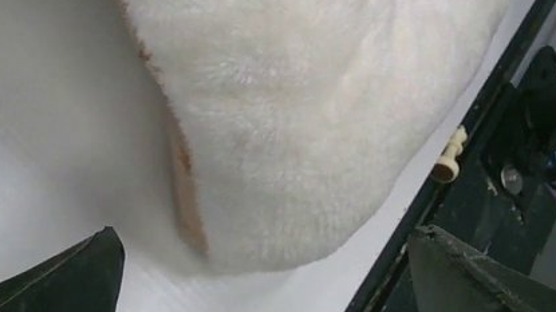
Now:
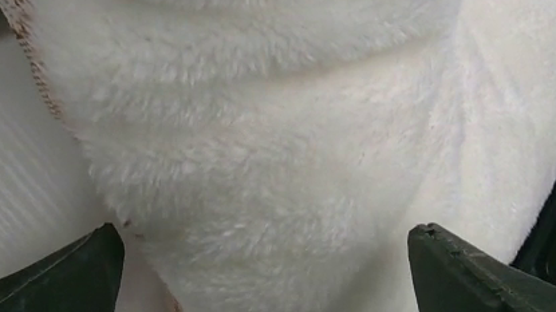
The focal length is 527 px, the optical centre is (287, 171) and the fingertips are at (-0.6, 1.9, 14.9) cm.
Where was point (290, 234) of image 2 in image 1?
[267, 68]
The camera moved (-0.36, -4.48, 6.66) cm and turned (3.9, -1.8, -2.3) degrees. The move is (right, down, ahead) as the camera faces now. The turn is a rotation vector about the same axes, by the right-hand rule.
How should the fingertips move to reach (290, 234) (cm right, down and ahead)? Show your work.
Same point in image 1: (267, 68)
Lens distortion: small
Without the rotation = (267, 68) rotated by (-3.9, 1.8, 2.3) degrees = (287, 104)
Parallax in y = 104 - 234 = -130 px
Pixels from centre = 104 - 171 = -67 px
Depth = (focal length × move down - pixels from centre × move ahead) / parallax = (527 × (-4.48) - (-67) × 6.66) / (-130) = (-2360.96 - (-446.22)) / (-130) = -1914.74 / (-130) = 14.7 cm
Right of the camera = (x - centre x) × depth / focal length = (290 - 287) × 14.7 / 527 = 0.1 cm
Down from the camera = (y - centre y) × depth / focal length = (234 - 171) × 14.7 / 527 = 1.8 cm
Offset = (right, down, depth) - fingertips = (0.1, 1.8, 14.7) - (-0.6, 1.9, 14.9) = (0.7, -0.1, -0.2) cm
Would the fingertips close on that exact spot? yes
